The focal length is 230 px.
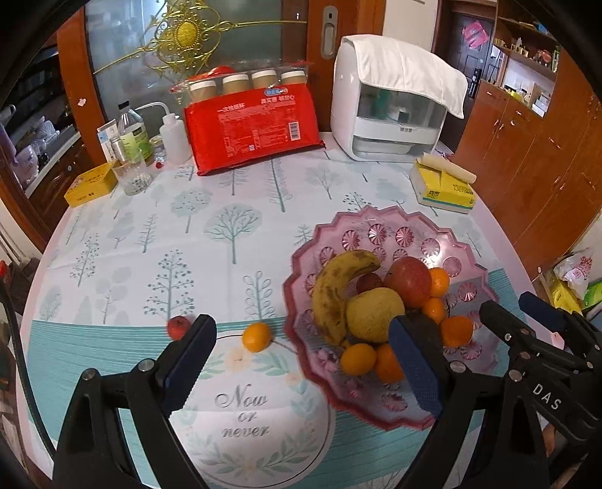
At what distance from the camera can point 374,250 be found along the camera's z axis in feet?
1.012

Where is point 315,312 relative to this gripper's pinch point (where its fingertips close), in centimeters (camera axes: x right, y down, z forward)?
(1.6, 2.3, 9.5)

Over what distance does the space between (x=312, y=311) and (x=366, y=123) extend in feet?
1.249

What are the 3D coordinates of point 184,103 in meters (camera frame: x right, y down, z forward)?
(-0.231, -0.305, 0.349)

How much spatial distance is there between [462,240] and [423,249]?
0.493 feet

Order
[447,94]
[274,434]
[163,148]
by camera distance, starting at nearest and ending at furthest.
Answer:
1. [274,434]
2. [447,94]
3. [163,148]

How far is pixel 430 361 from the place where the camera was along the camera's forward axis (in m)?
0.071

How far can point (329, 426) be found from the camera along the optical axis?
20.2 centimetres

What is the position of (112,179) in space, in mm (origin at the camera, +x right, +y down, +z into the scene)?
(-489, -198, 434)

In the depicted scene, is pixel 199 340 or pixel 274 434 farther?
pixel 274 434

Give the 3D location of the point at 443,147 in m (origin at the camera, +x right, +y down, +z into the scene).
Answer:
(1.747, -1.312, 2.191)

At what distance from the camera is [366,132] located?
0.414 metres

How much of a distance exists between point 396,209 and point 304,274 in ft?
0.535

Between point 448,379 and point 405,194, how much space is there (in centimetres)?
44.1

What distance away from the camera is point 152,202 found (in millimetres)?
403

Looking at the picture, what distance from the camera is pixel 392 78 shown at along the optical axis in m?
0.305

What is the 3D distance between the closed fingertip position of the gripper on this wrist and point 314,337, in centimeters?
9.5

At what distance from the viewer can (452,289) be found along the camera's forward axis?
0.271 metres

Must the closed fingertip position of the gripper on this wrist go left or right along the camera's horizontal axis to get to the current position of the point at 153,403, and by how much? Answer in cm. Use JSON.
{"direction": "left", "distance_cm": 4.6}

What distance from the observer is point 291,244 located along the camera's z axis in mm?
347

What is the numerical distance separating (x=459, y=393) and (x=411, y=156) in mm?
582

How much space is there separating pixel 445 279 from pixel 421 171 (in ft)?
0.855

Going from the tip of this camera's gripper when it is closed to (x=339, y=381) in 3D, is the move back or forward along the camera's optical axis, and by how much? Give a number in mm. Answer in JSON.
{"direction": "forward", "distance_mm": 56}

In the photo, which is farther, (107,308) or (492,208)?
(492,208)

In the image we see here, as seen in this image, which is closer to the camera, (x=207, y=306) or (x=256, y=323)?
(x=256, y=323)

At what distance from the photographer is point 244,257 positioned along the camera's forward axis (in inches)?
12.99

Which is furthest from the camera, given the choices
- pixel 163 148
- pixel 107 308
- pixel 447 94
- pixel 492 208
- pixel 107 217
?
pixel 492 208
